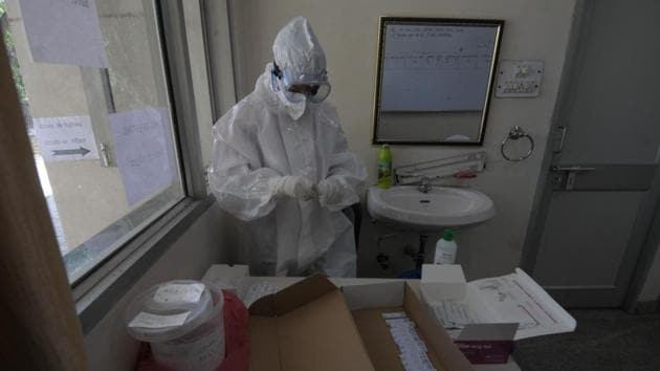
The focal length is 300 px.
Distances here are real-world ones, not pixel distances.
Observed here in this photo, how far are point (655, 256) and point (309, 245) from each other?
2.10m

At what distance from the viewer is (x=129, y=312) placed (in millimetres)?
522

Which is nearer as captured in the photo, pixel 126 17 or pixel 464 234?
pixel 126 17

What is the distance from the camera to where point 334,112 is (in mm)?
1234

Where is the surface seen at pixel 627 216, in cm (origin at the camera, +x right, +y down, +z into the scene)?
(176, 18, 180)

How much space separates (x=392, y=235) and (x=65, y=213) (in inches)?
57.7

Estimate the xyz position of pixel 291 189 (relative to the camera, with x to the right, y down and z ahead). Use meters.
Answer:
(-0.12, 0.01, 0.96)

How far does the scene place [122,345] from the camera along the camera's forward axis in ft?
1.78

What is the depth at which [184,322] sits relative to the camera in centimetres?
47

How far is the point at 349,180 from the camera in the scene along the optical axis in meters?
1.11

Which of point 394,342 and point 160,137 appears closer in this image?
point 394,342

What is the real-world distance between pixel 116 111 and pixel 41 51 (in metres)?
0.25

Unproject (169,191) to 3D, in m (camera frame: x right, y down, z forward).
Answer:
(-0.50, 0.02, 0.94)

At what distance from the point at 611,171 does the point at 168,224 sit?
2196 millimetres

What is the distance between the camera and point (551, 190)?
1740 mm

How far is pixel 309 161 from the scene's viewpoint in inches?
43.7

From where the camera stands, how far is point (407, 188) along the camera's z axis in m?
1.64

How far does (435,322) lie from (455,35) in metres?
1.34

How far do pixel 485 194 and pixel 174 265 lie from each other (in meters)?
1.55

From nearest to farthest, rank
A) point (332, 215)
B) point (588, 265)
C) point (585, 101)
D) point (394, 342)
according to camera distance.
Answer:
point (394, 342), point (332, 215), point (585, 101), point (588, 265)

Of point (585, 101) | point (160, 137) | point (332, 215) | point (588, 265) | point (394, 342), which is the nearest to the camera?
point (394, 342)

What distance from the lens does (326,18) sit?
1.43 metres

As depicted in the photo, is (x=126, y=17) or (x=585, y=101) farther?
(x=585, y=101)
